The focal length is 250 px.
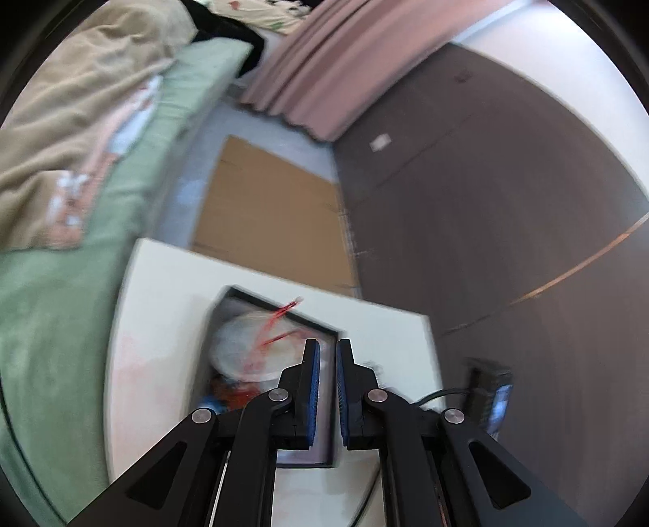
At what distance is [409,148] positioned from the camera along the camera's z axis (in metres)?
0.99

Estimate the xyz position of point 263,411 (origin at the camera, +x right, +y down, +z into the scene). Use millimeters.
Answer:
(-19, 39, 66)

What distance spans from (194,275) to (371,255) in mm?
911

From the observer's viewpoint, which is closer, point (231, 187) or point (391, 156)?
point (231, 187)

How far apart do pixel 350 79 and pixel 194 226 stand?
117.8 centimetres

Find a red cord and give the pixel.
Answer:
[286,307]

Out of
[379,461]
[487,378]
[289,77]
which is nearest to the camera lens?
[487,378]

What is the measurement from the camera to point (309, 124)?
1345 millimetres

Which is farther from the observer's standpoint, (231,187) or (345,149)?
(345,149)

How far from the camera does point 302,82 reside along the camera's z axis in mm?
1062

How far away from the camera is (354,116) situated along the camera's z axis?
1314 millimetres

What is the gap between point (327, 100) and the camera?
3.922ft

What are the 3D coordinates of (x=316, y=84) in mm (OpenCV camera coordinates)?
(-54, -1111, 1079)

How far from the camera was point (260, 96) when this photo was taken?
1.08 m

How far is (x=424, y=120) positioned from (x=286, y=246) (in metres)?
0.88

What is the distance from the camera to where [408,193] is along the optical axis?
95.3 cm

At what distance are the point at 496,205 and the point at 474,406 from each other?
0.75m

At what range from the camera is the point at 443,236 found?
78.8cm
